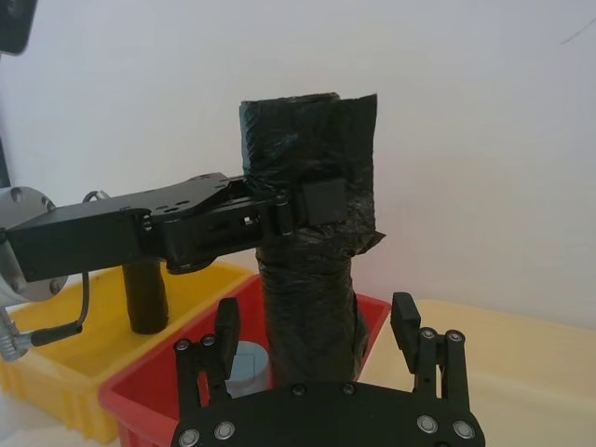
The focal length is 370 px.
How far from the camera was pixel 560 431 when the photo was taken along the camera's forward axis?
30.2cm

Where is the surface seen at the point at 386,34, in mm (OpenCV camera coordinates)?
(93, -192, 371)

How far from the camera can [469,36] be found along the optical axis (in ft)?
1.105

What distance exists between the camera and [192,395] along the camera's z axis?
0.126 metres

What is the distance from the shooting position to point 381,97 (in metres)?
0.391

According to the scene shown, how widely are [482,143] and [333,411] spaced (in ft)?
1.110

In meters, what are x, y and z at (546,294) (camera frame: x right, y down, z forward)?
(0.261, 0.074, 0.377)

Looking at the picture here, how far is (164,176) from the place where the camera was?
21.64 inches

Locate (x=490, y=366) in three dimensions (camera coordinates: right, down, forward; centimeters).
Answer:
(19.0, 13.9, 35.4)

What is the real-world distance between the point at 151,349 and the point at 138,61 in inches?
15.49

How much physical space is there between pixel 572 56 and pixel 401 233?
0.731 feet

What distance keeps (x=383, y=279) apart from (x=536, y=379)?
180 mm

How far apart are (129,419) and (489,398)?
0.307m

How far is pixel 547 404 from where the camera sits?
32.6 cm

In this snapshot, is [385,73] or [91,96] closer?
[385,73]

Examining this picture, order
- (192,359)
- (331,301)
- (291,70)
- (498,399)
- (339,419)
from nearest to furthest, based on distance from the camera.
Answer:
1. (339,419)
2. (192,359)
3. (331,301)
4. (498,399)
5. (291,70)

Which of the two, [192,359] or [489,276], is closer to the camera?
[192,359]

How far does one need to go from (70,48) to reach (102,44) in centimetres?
7.1

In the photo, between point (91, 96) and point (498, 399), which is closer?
point (498, 399)

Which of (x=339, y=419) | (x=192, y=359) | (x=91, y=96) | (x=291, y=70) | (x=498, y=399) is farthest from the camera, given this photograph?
(x=91, y=96)

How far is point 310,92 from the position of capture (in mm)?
421

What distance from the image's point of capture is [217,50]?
1.494 ft

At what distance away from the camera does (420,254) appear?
425mm
